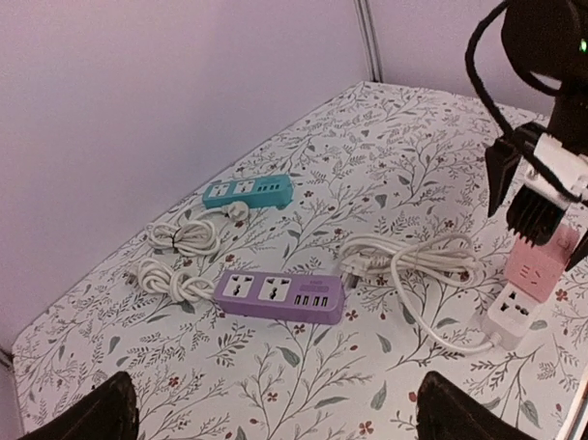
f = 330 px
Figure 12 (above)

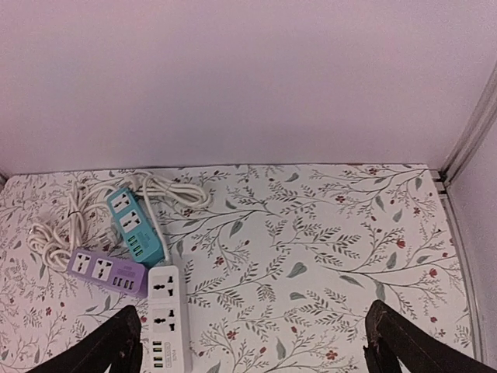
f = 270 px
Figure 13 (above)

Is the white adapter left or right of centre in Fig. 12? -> Right
